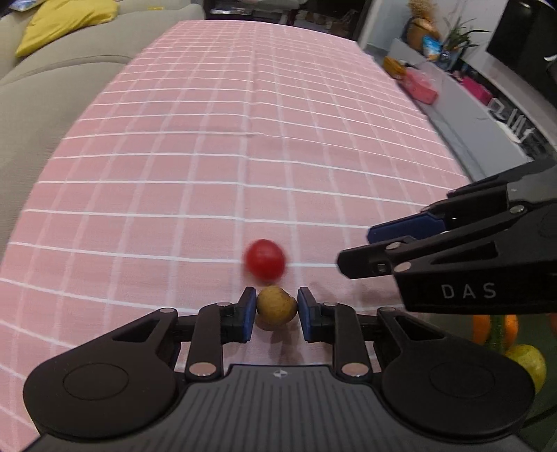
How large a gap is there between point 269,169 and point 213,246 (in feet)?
0.33

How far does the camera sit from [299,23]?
7.744 ft

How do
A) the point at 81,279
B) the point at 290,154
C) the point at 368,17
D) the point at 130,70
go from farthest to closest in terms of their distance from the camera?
the point at 368,17, the point at 130,70, the point at 290,154, the point at 81,279

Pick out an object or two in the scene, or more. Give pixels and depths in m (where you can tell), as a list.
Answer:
- pink checked tablecloth [208, 156]: 0.252 m
- small tan-brown fruit [276, 306]: 0.140 m
- grey shelf [463, 104]: 1.243 m
- yellow cushion [66, 21]
- red round fruit [264, 259]: 0.182 m

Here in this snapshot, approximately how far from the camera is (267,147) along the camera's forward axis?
0.27m

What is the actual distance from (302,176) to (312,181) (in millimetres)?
11

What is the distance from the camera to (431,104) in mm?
1543

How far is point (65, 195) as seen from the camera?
7.68 inches

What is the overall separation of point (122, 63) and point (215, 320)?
0.60 m

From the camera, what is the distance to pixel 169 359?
75 millimetres

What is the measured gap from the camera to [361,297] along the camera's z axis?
7.76 inches

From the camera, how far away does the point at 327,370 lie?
6.1 centimetres

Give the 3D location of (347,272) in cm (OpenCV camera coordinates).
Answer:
(4.0, 2.5, 15.2)

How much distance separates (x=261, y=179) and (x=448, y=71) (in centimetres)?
214.7

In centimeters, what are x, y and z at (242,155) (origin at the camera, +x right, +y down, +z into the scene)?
(-3.9, -7.9, 26.1)

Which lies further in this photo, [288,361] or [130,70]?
[130,70]

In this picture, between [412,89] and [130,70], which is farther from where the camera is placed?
[412,89]

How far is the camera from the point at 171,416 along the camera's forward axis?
0.04 meters
